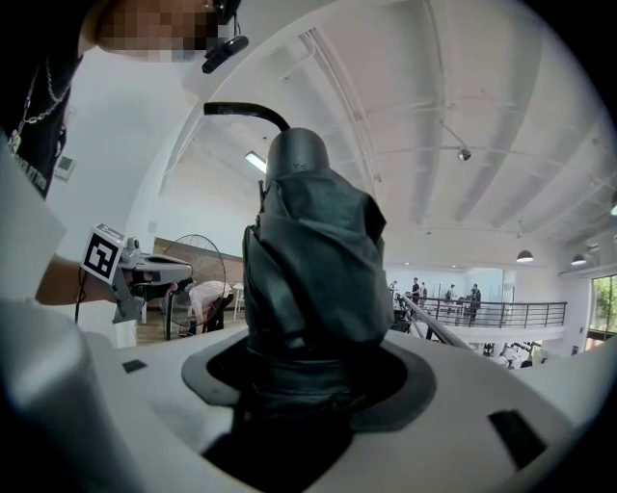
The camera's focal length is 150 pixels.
(1) Next: the point at <399, 236> or the point at <423, 189>, which is closer to the camera? Answer in JSON.
Solution: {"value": "point at <423, 189>"}
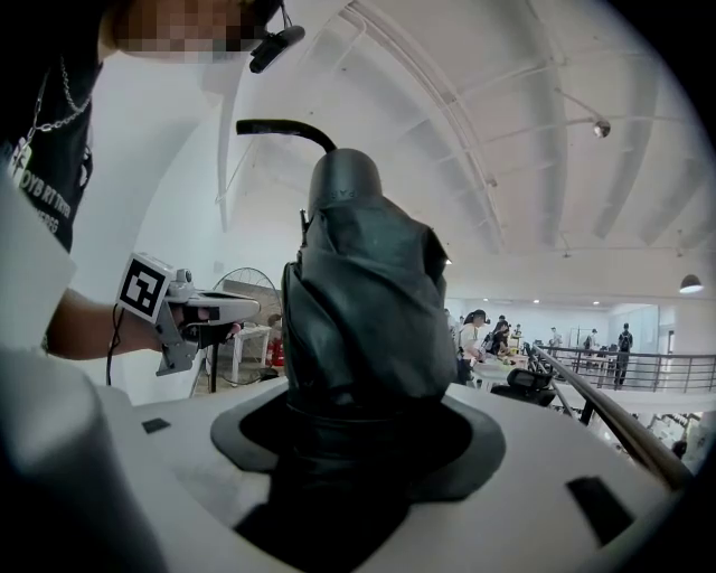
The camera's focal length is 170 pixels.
(2) Next: the point at <446, 158> or the point at <300, 193>, which is closer to the camera? Answer in JSON.
Solution: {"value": "point at <446, 158>"}
